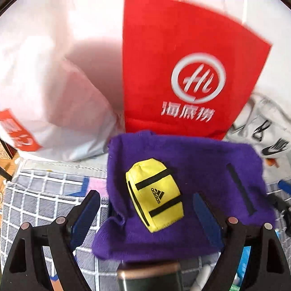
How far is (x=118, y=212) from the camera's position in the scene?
183mm

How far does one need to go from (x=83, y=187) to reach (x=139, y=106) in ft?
0.567

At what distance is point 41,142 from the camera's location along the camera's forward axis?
15.5cm

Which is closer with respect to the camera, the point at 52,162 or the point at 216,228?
the point at 216,228

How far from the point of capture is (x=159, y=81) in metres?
0.185

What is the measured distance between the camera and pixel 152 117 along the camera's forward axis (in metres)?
0.242

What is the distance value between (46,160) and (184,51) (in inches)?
12.19

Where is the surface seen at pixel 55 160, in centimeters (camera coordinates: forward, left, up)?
(23.7, 18.5, -2.8)

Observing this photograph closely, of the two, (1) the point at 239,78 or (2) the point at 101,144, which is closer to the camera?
(1) the point at 239,78

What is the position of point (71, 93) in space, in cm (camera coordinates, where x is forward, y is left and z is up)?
(16.0, 10.0, 7.3)

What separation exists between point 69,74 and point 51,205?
219mm

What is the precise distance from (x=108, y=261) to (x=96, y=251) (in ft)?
0.134

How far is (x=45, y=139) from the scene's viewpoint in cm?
15.4

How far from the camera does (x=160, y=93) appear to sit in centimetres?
20.2

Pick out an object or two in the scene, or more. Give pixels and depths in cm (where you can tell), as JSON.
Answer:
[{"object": "white Nike bag", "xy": [267, 134]}, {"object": "black watch strap", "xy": [240, 190], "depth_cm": 24.0}, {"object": "red paper bag", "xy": [182, 78], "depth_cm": 17.7}, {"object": "purple fuzzy cloth", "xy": [204, 170], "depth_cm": 26.4}, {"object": "wooden ledge", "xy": [6, 163]}, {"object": "white plastic bag", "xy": [48, 89], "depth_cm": 11.7}]

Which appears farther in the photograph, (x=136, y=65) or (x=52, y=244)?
(x=136, y=65)

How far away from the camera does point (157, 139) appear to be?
0.257m

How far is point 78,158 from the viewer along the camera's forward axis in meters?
0.234
